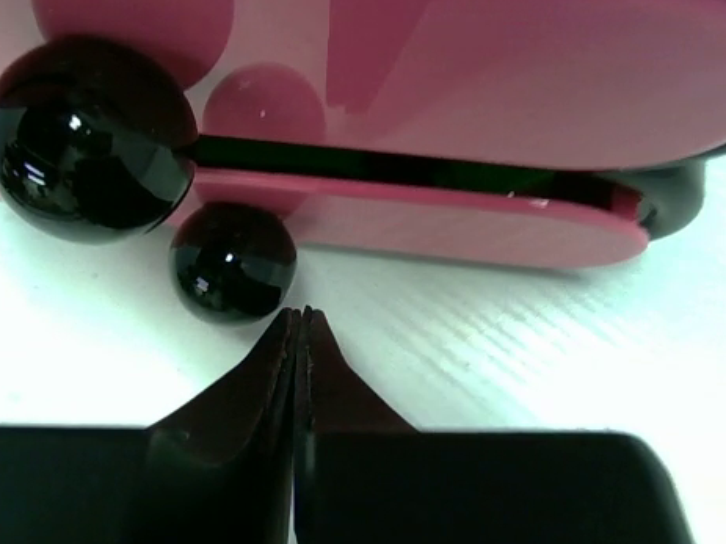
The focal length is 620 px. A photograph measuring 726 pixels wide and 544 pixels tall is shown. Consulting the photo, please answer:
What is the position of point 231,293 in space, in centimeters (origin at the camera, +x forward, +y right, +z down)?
(13.5, -2.9, 0.5)

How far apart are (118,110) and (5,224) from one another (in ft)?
0.487

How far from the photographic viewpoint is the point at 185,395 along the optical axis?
0.580ft

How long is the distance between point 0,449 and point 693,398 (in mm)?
160

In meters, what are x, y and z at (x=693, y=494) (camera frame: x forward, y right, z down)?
(0.151, 0.079, 0.053)

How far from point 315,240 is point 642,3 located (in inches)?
3.99

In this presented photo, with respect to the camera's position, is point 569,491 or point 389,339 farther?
point 389,339

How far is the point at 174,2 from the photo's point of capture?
0.072 metres

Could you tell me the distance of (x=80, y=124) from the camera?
0.256 ft

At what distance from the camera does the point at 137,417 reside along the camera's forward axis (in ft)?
0.584

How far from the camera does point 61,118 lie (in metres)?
0.078

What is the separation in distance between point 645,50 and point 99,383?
16.9 cm

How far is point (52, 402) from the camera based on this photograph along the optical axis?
7.23 inches

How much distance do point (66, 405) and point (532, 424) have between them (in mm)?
135

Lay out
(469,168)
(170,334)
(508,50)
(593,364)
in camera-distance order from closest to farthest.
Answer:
(508,50)
(469,168)
(593,364)
(170,334)

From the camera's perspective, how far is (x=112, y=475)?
0.032 m

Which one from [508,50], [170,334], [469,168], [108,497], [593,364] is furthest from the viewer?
[170,334]

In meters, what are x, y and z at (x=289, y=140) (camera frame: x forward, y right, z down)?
(0.101, -0.012, -0.022)

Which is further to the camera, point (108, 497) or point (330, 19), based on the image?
point (330, 19)

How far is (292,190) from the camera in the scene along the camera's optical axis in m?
0.122

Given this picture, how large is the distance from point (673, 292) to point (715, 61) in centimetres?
10.6

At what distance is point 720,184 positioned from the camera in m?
0.163
